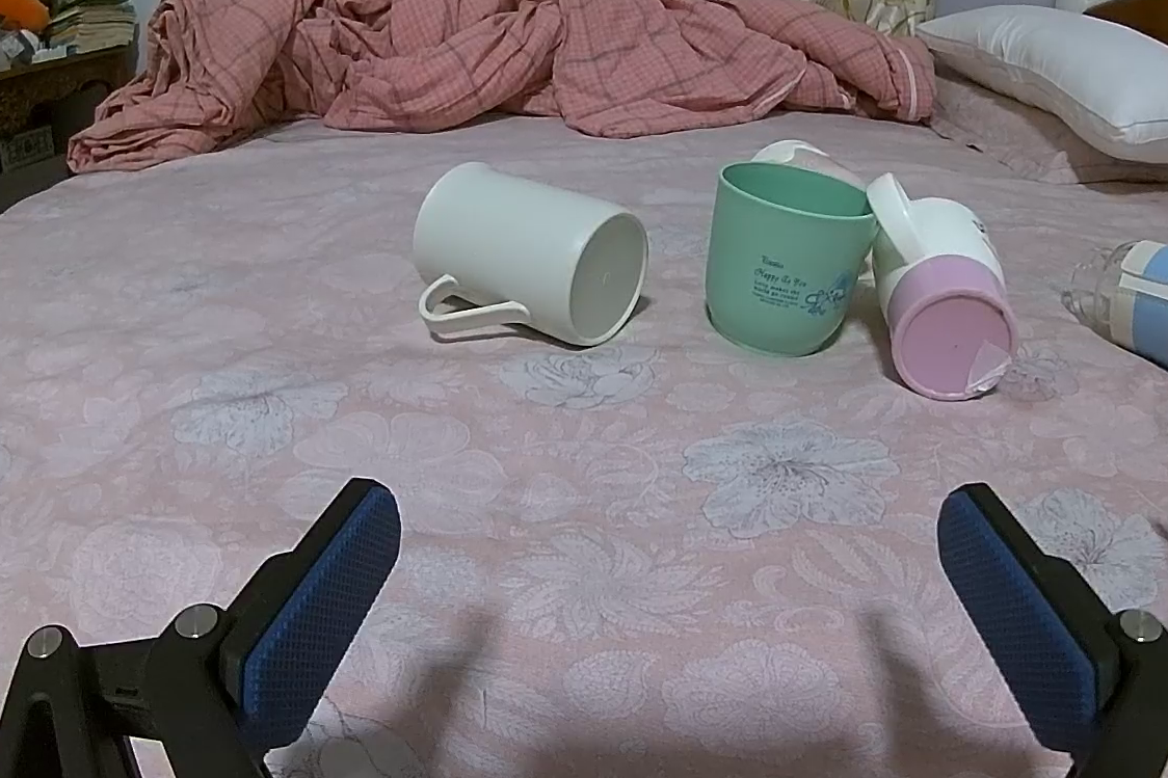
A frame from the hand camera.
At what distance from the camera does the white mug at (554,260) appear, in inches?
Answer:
about 11.8in
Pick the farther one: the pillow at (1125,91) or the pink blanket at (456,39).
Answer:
the pink blanket
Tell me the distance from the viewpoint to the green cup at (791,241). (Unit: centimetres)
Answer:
about 30.9cm
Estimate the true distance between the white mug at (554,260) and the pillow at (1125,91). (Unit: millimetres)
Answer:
about 832mm
